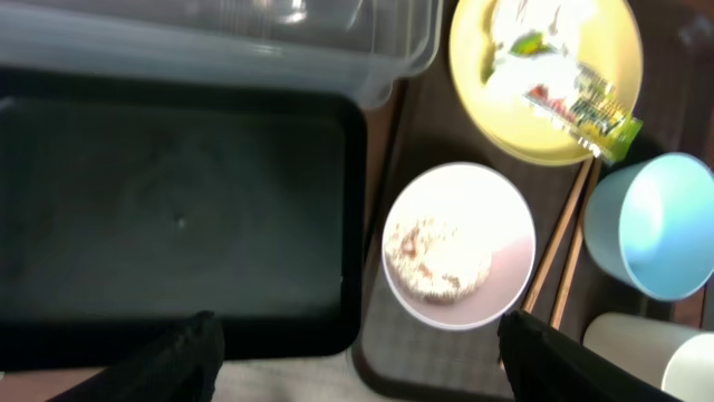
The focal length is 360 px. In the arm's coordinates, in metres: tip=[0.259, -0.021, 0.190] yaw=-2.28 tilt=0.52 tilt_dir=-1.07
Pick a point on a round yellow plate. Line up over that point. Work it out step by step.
Round yellow plate: at (519, 132)
Going straight down, the gripper lands at: (308, 251)
Offset right in the picture ≈ 0.183 m
Offset up in the picture ≈ 0.104 m
Picture right, in the arm's axes = (cos(yaw), sin(yaw)) = (cos(-2.28), sin(-2.28)) = (-0.651, -0.759)
Picture up, in the arm's axes = (-sin(yaw), cos(yaw)) = (0.759, -0.651)
Move = offset right · picture right + offset up · picture up = 0.183 · (-0.651, -0.759) + 0.104 · (0.759, -0.651) = (-0.040, -0.207) m
Goal = tip + move = (0.259, -0.021) + (-0.040, -0.207) = (0.219, -0.228) m
Distance to move = √((-0.040)² + (-0.207)²) = 0.211 m
Lined up already (within 0.02 m)? 0.211 ≥ 0.02, so no
